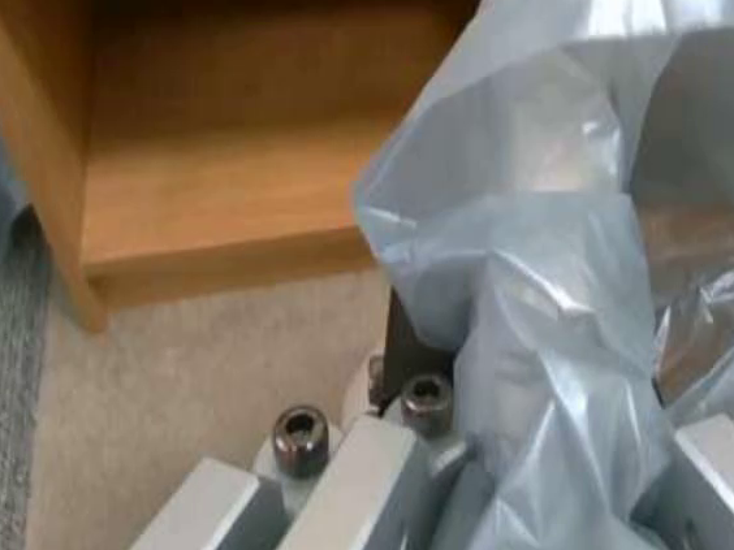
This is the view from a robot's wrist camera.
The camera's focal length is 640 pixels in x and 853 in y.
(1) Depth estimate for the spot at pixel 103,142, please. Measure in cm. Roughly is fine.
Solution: 52 centimeters
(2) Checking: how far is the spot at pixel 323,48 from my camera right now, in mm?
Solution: 586 millimeters
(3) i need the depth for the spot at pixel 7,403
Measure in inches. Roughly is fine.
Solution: 20 inches
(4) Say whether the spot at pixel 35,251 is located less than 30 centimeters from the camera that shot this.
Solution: No
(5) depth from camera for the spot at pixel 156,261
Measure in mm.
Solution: 489 millimeters
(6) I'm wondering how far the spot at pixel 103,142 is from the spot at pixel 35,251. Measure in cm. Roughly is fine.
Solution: 10 centimeters
